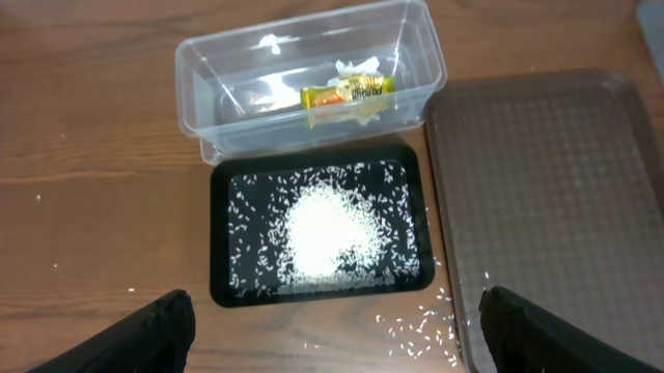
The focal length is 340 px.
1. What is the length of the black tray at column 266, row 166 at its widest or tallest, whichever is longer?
approximately 278 mm
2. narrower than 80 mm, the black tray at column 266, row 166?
no
